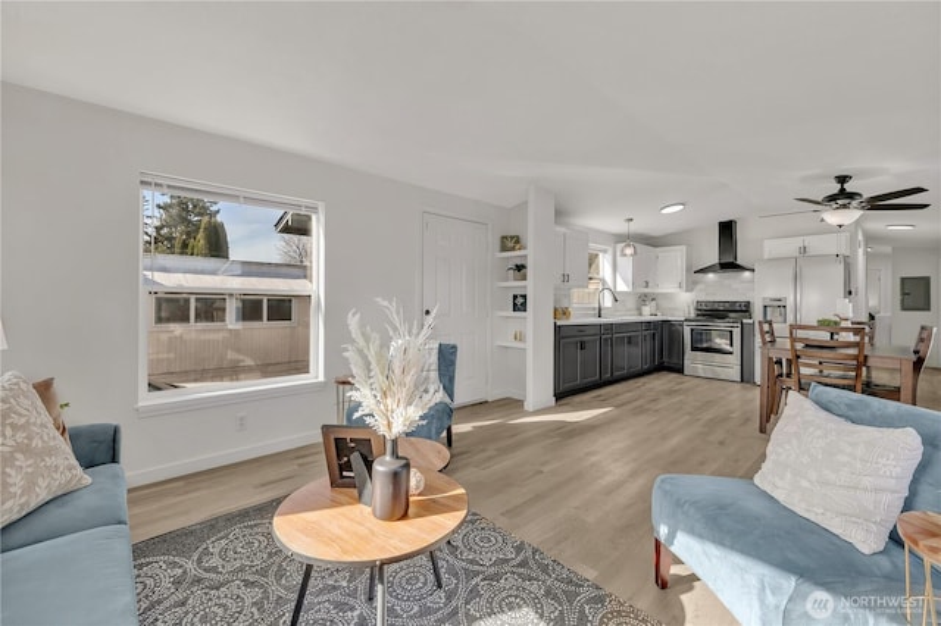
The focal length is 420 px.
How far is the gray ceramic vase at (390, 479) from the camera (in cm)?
136.9
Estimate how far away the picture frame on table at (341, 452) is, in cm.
155.1
